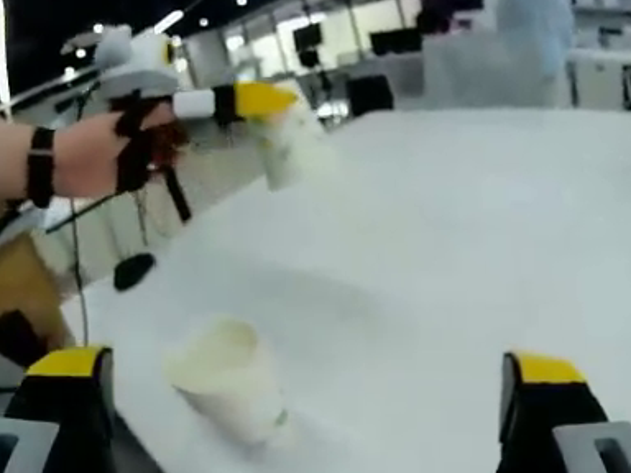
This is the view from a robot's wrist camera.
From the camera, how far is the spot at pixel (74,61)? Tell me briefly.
The spot at pixel (74,61) sits 434 centimeters from the camera.
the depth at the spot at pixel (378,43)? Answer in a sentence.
The distance between the lens and the spot at pixel (378,43) is 457 centimeters.
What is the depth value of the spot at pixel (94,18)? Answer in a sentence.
The z-distance from the camera to the spot at pixel (94,18) is 349 centimeters.
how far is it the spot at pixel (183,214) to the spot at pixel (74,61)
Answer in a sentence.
The spot at pixel (183,214) and the spot at pixel (74,61) sit about 585 centimeters from each other.
